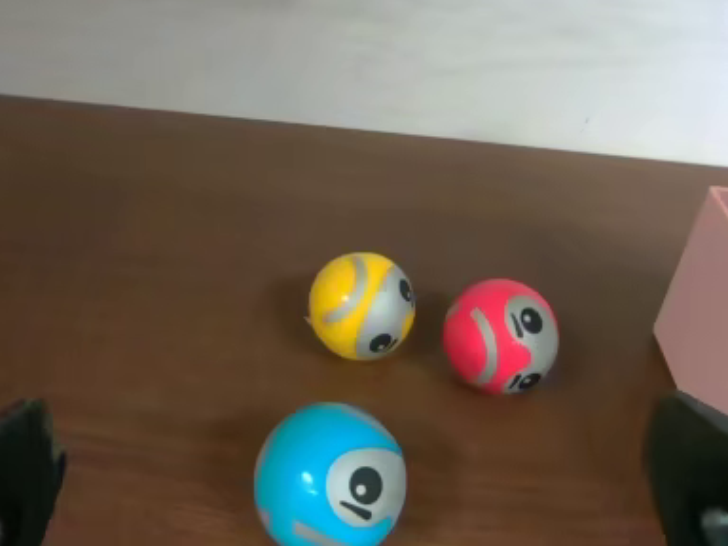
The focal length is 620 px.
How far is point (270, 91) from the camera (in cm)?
64.7
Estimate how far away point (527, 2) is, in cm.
57.2
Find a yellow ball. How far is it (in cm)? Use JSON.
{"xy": [363, 296], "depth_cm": 32.1}
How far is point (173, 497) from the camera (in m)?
0.270
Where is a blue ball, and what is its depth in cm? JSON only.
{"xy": [328, 465], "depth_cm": 22.1}
